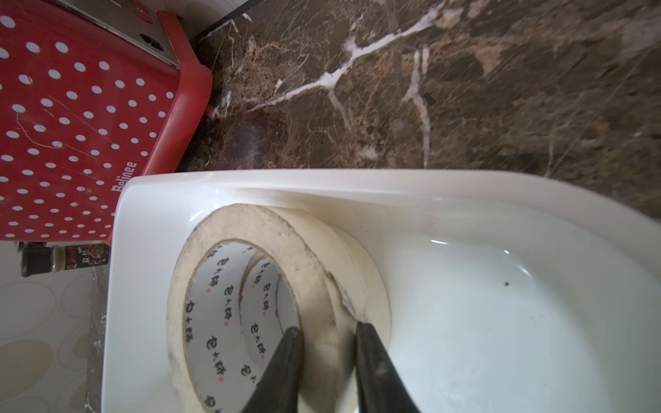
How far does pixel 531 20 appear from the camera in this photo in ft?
0.379

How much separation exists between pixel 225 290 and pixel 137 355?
19.4 centimetres

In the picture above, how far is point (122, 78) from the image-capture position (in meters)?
0.200

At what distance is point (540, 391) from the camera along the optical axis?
0.346 feet

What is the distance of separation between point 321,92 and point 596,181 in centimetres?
16.7

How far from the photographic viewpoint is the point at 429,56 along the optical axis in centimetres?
14.1

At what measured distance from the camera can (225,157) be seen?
25.0 cm

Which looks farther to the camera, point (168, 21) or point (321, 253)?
point (168, 21)

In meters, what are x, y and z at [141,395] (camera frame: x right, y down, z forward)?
(-0.196, 0.186, 0.240)

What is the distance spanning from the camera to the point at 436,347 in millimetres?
130

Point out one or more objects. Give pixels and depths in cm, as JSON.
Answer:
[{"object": "white storage box", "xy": [501, 293], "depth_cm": 11.6}]

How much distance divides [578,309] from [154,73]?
32.7 cm

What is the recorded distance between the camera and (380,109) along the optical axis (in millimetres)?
157

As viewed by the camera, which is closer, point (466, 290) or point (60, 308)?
point (466, 290)

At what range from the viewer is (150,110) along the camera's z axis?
227mm

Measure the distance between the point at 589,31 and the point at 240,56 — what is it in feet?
0.869

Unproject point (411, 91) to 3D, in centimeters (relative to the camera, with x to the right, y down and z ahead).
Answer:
(5.2, -6.7, 14.6)
